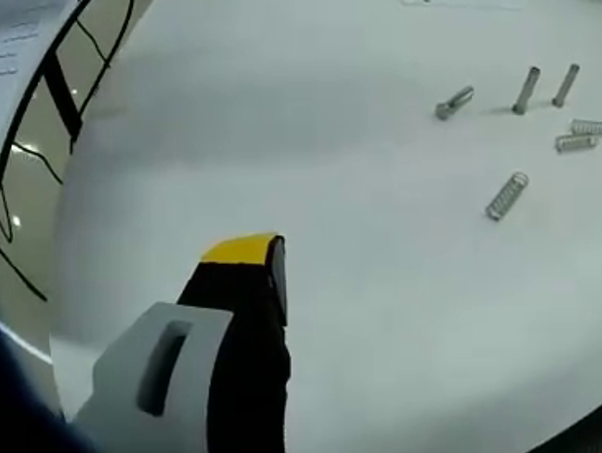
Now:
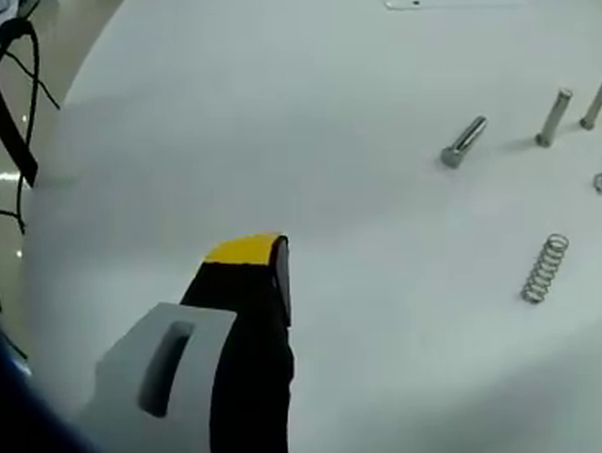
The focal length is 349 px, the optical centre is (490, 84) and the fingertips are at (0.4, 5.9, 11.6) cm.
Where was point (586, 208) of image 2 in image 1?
[547, 162]
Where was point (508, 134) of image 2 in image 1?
[490, 103]
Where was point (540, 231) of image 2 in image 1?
[505, 169]
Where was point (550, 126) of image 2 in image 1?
[523, 97]
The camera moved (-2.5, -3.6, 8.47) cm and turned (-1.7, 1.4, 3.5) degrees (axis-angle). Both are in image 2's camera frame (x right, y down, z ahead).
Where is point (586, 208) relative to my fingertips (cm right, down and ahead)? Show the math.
Match in image 1: (547, 162)
Lens distortion: too large to triangulate
Estimated depth ≈ 26.2 cm
Right of the camera ≈ 7.7 cm
Down from the camera ≈ 10.0 cm
From the fingertips = (right, down, depth) - fingertips = (7.7, 10.0, 26.2) - (0.4, 5.9, 11.6) = (7.3, 4.1, 14.6) cm
Between the fingers? no
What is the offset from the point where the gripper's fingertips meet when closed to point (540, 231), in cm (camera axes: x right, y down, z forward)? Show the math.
Match in image 1: (505, 169)
Lens distortion: too large to triangulate
Estimated depth ≈ 23.5 cm
Right of the camera ≈ 3.6 cm
Down from the camera ≈ 10.6 cm
From the fingertips = (right, down, depth) - fingertips = (3.6, 10.6, 23.5) - (0.4, 5.9, 11.6) = (3.2, 4.7, 11.9) cm
Between the fingers? no
